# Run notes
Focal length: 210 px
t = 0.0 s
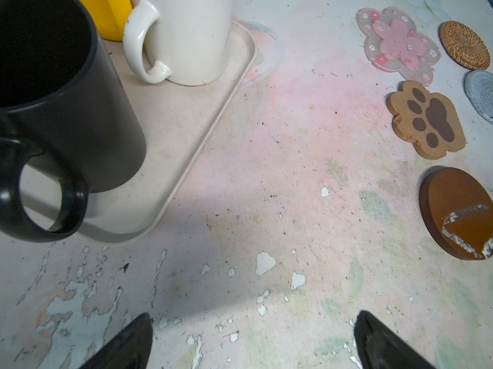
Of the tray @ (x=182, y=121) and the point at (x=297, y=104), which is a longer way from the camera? The point at (x=297, y=104).
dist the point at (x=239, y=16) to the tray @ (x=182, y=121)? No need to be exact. 17 centimetres.
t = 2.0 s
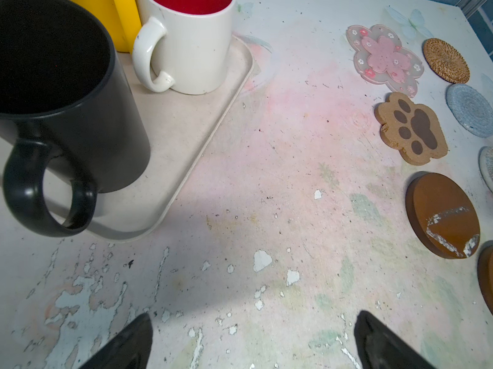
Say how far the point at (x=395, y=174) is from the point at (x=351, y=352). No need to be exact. 22 centimetres.
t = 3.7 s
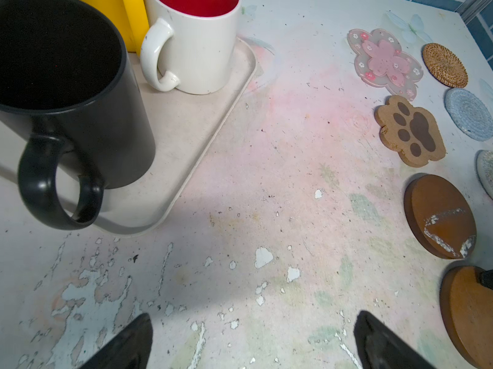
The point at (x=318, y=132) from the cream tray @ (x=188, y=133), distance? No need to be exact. 17 centimetres.
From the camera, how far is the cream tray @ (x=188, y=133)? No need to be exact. 23 centimetres.
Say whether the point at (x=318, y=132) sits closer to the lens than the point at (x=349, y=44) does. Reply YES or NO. YES.
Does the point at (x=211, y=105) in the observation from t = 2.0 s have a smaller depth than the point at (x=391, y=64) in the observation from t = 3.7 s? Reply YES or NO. YES.
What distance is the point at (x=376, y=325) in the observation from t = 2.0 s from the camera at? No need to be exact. 8 centimetres.
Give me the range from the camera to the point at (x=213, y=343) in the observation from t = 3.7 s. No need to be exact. 17 centimetres.
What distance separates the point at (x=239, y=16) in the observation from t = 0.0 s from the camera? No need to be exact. 28 centimetres.
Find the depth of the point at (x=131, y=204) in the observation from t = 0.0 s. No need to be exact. 18 centimetres.
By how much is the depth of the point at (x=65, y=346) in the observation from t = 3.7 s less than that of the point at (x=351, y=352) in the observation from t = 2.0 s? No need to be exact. 4 centimetres.
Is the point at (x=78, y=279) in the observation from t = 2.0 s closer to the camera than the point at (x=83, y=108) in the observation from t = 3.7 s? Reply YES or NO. NO.
